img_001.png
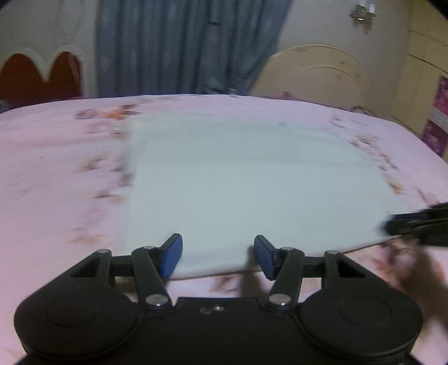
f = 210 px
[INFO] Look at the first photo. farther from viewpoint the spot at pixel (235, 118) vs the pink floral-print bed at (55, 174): the spot at pixel (235, 118)
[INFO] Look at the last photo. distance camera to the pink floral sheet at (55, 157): 0.206 meters
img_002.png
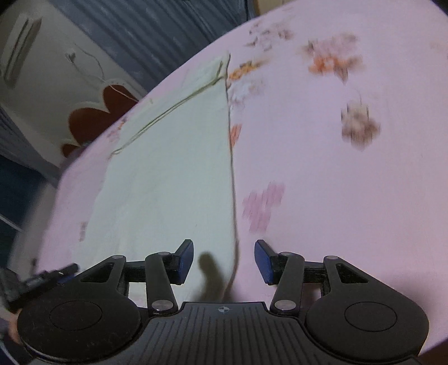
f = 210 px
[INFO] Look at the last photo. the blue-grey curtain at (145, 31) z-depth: 1.189 meters
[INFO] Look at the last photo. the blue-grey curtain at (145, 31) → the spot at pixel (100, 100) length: 0.825 meters
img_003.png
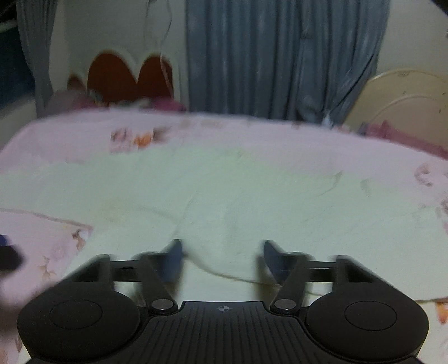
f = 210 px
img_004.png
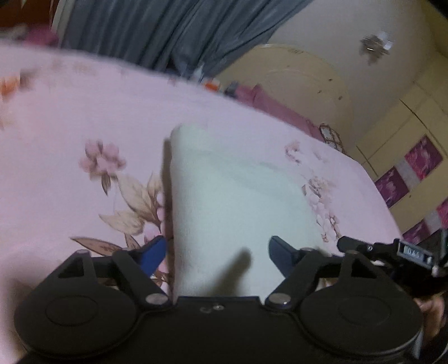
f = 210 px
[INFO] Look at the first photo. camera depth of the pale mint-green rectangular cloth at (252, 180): 0.207 meters
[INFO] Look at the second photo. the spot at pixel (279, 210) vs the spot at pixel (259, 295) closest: the spot at pixel (259, 295)
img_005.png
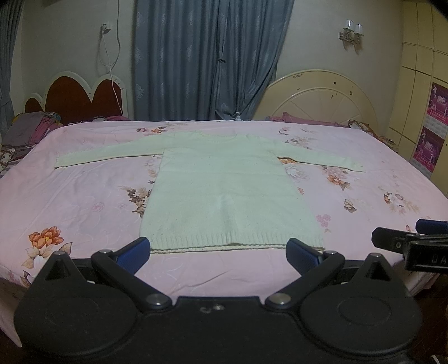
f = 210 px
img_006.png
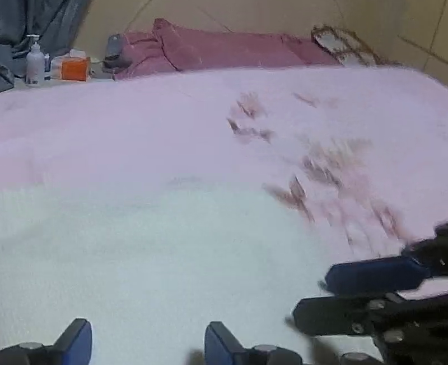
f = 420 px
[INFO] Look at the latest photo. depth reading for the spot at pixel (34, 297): 0.180 meters
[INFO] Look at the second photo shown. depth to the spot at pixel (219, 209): 0.239 meters
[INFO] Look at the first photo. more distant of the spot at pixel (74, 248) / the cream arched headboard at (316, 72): the cream arched headboard at (316, 72)
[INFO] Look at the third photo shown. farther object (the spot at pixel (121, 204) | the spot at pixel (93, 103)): the spot at pixel (93, 103)
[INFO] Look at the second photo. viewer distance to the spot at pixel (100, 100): 1.623 meters
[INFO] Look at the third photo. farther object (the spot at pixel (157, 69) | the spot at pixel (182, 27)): the spot at pixel (157, 69)
